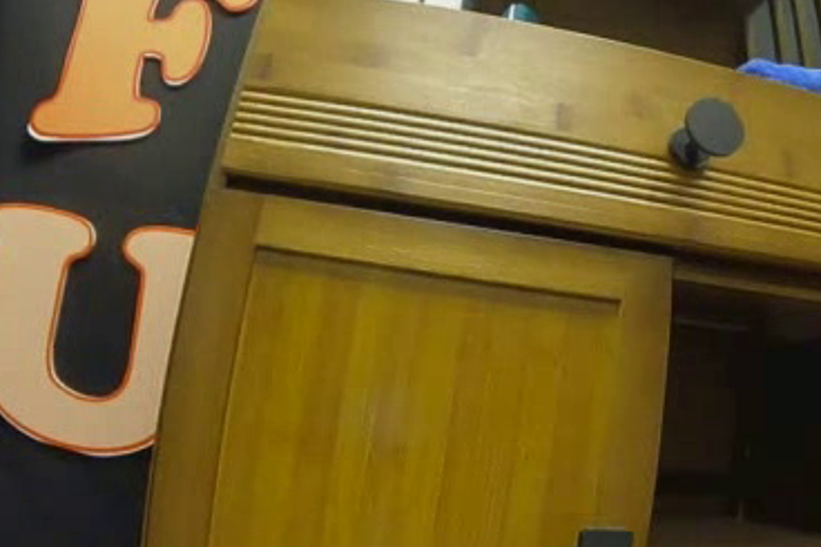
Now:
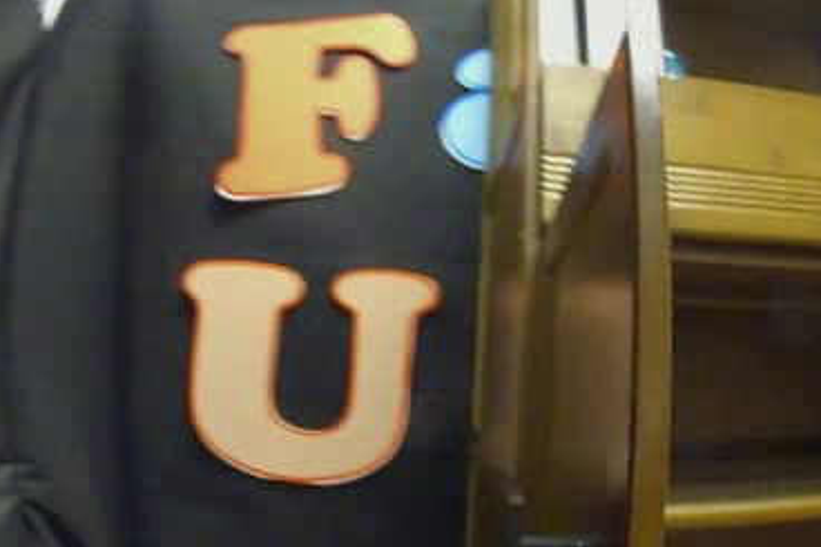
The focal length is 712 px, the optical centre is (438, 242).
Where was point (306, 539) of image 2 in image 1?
[78, 512]
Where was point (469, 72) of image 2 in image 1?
hidden
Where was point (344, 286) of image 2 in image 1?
[136, 241]
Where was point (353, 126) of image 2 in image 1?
[175, 70]
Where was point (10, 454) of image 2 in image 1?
out of view
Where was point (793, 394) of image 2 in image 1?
hidden
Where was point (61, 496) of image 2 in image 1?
out of view
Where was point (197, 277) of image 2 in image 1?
out of view
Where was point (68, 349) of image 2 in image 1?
out of view
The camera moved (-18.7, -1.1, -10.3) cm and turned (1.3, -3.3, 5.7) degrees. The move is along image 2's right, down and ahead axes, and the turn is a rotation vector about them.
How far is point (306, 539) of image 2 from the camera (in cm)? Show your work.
In image 1: (78, 512)
Lens distortion: too large to triangulate
Depth ≈ 86.5 cm
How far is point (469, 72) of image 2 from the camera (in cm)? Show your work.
In image 1: hidden, so can't triangulate
Depth ≈ 99.0 cm
